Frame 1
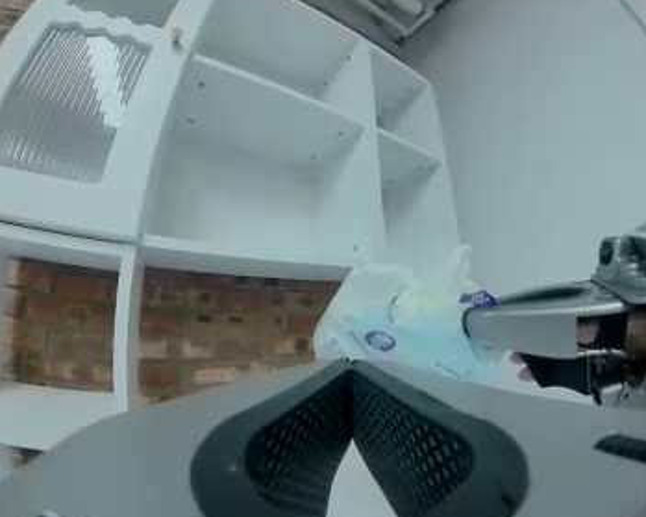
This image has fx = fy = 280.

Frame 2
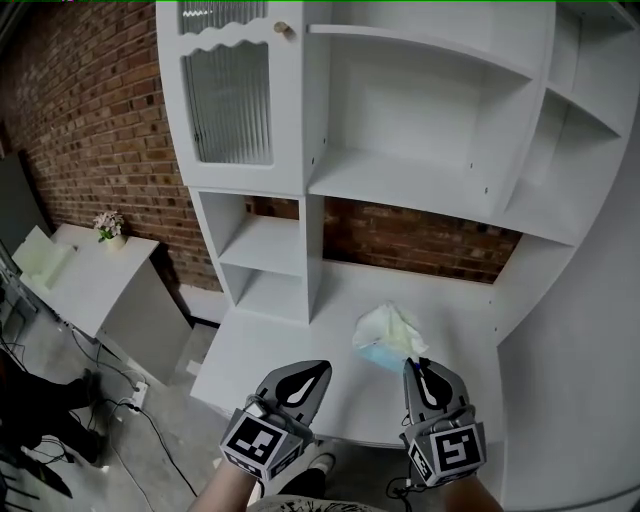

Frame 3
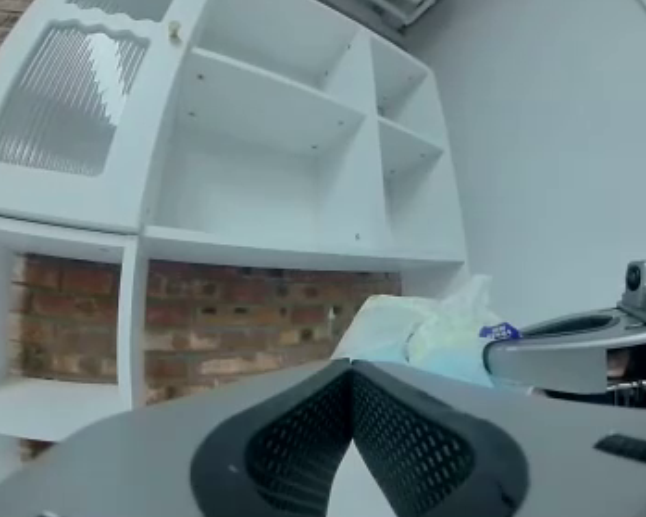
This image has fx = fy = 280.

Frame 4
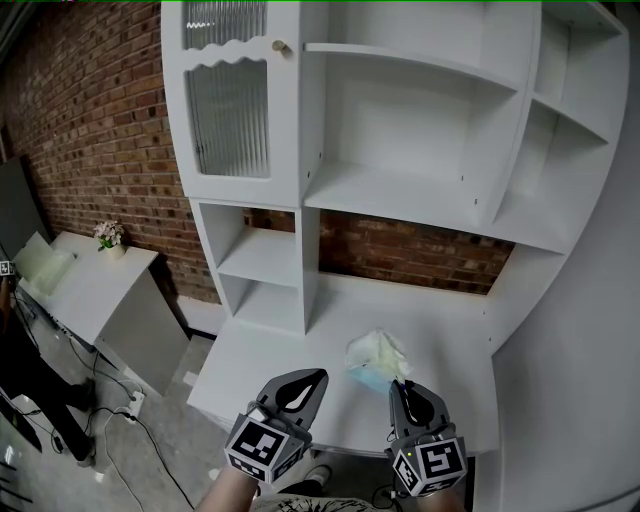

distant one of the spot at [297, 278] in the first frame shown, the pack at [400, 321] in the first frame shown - the spot at [297, 278] in the first frame shown
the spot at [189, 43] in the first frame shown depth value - 362 millimeters
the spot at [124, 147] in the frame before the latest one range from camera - 312 millimeters
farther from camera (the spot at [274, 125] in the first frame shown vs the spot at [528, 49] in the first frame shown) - the spot at [528, 49] in the first frame shown
